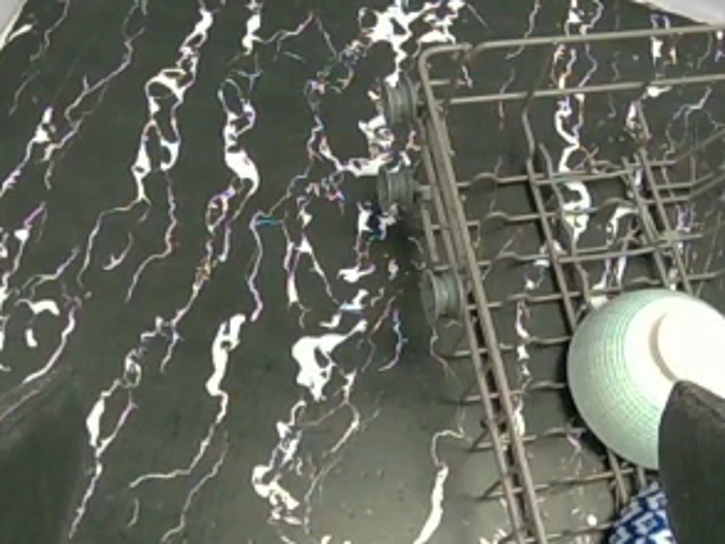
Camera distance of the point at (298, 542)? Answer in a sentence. The depth of the point at (298, 542) is 53.6 centimeters.
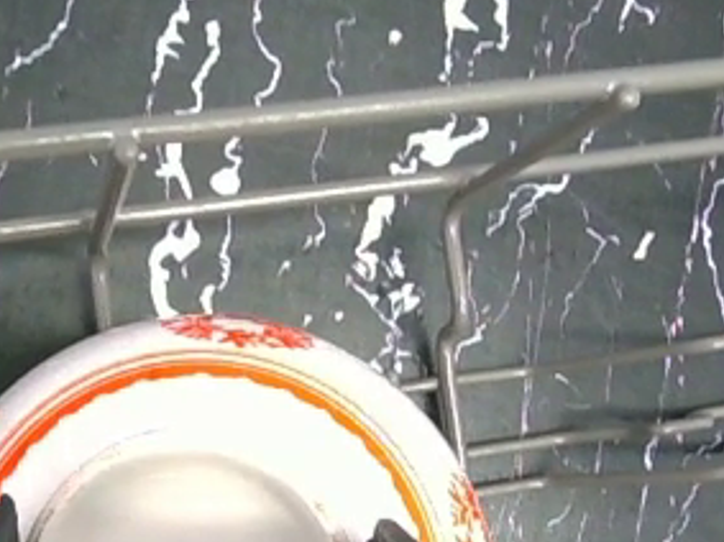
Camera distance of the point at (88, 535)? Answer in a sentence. The depth of the point at (88, 535) is 12.9 centimeters.
